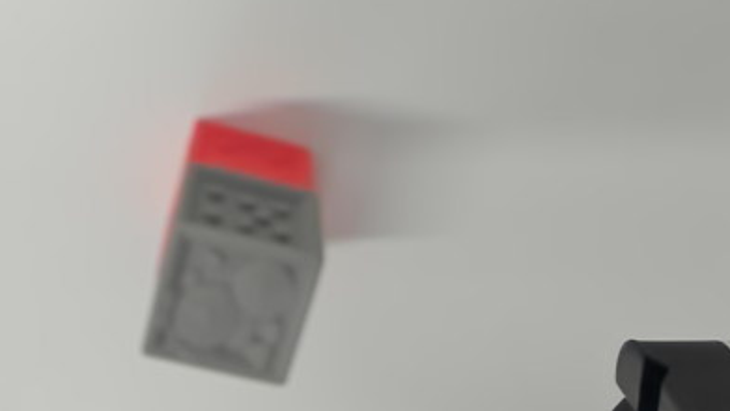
The real-world width of the red cube at column 254, row 154 is close to 5cm.
The grey cube at column 232, row 284 is at a depth of 33cm.
The grey cube at column 232, row 284 is approximately 5cm in width.
The distance between the lens and the red cube at column 254, row 154 is 41cm.
